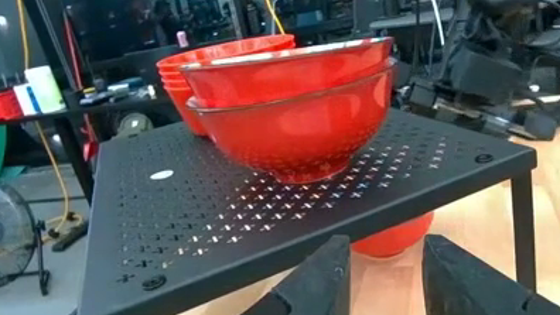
- the surface at (37, 119) ↔ the surface at (464, 215) distance (millimetres): 1672
- the surface at (352, 222) ↔ the surface at (407, 168) distance (millimetres): 62
- the surface at (33, 192) ↔ the surface at (26, 116) distance (millimetres): 740
- depth to the surface at (464, 215) (millimetres): 487
- more distant of the surface at (33, 192) / the surface at (26, 116): surface at (33, 192)
- distance camera to the surface at (352, 222) (millimetres): 211
